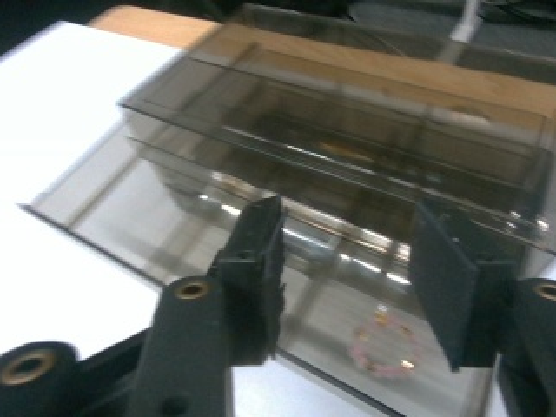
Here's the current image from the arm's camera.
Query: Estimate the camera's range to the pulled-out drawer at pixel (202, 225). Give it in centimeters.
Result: 29.6
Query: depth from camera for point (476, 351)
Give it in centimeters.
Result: 7.4
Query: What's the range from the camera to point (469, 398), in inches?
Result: 7.7
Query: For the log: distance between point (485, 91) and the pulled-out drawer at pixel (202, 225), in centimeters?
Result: 21.9
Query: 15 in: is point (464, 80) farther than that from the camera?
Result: No
